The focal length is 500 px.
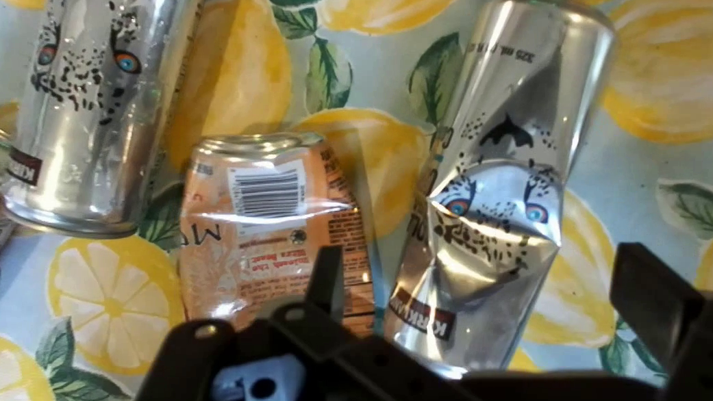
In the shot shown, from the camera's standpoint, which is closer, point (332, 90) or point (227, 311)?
point (227, 311)

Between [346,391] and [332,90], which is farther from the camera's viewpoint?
[332,90]

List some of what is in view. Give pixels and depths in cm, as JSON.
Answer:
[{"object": "crushed orange can", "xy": [267, 223], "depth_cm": 21.5}, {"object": "cloth", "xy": [384, 76], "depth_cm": 24.0}]

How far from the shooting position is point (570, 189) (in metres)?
0.230

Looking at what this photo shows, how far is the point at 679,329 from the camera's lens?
121mm

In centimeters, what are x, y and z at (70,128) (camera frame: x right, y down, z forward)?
(-11.5, -2.9, 21.0)

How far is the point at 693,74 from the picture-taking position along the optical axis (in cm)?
21.7

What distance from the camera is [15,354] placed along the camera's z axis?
28.7 cm

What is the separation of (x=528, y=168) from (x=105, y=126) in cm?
17.0

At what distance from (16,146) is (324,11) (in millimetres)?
146

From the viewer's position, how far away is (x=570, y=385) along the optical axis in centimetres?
9.1

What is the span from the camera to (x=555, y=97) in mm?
179

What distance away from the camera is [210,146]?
220 mm

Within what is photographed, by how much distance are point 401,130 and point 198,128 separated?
0.102 meters

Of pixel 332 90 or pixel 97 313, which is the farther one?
pixel 97 313

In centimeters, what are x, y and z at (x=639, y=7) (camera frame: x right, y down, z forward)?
(12.7, -8.7, 21.9)

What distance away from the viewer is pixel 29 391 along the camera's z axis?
0.943 ft

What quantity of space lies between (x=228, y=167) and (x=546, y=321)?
0.163 meters
